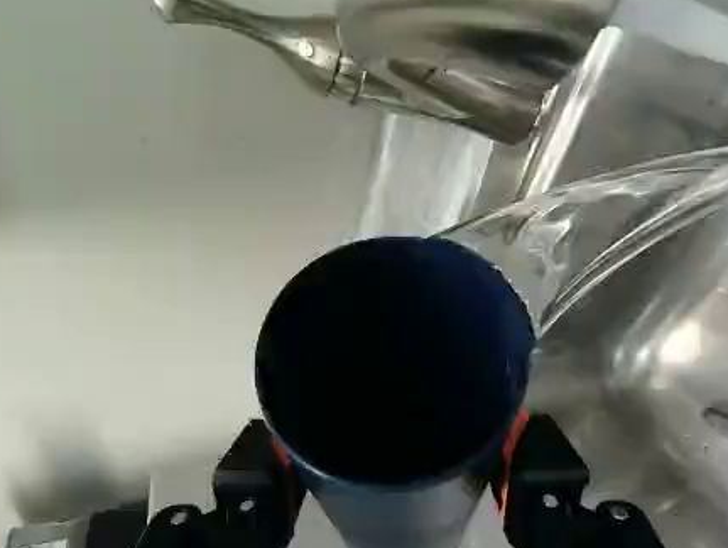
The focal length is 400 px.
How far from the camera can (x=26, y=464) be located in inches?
20.36

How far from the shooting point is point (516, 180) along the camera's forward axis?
1.158 ft

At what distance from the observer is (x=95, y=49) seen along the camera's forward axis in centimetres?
33.8

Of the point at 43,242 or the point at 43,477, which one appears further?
the point at 43,477

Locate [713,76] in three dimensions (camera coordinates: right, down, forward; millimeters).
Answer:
(263, -148, 301)

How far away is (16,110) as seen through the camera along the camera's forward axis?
1.123 ft

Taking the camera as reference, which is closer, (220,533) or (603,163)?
(220,533)

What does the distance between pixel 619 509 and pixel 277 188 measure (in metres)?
0.393

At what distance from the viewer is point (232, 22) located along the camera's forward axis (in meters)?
0.262

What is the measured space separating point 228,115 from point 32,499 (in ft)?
1.932

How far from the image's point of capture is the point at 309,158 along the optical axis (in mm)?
424

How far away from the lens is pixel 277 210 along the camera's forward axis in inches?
17.44

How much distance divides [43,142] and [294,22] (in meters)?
0.237

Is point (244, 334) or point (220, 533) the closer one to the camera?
point (220, 533)

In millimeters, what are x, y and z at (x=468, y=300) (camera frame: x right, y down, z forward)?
(34, 9, 130)

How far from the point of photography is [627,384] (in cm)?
42.1

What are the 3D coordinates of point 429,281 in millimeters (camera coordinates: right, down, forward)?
(22, 3, 136)

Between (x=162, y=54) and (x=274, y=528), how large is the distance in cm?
36.3

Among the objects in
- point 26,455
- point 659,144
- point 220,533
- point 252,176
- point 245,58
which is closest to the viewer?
point 220,533

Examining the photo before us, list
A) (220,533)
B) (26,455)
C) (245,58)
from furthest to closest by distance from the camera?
(26,455), (245,58), (220,533)

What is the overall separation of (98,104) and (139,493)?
1.804ft

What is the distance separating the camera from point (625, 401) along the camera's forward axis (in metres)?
0.413

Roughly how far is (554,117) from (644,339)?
0.269m
